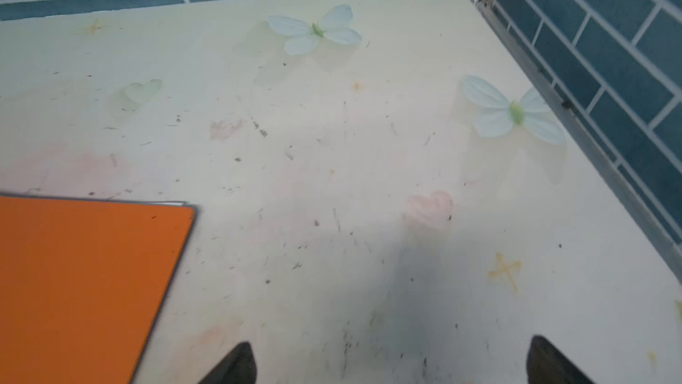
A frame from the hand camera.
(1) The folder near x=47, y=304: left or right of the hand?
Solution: Left.
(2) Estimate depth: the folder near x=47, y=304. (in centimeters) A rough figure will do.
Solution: 19 centimeters.
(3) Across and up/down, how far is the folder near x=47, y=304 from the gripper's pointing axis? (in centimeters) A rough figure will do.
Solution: Left: 21 centimeters, then down: 7 centimeters.
